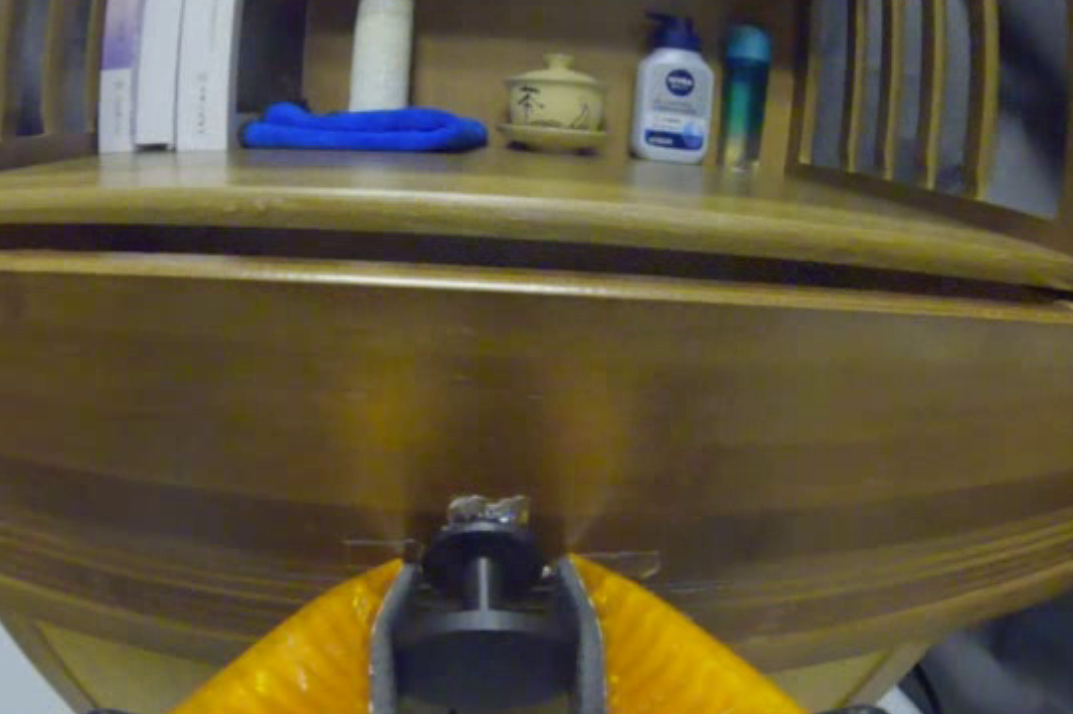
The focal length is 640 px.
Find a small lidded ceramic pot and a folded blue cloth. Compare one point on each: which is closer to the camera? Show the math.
Small lidded ceramic pot: pixel (555, 100), depth ≈ 42.9 cm
Folded blue cloth: pixel (363, 128), depth ≈ 38.0 cm
Comparison: 38.0 < 42.9
Closer to the camera: folded blue cloth
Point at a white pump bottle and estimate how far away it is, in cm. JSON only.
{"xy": [675, 94], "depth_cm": 46.4}
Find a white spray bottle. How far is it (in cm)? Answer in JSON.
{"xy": [383, 30], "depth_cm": 43.6}
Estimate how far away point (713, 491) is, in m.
0.15
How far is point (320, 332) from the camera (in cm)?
12.9
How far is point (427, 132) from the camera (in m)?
0.37
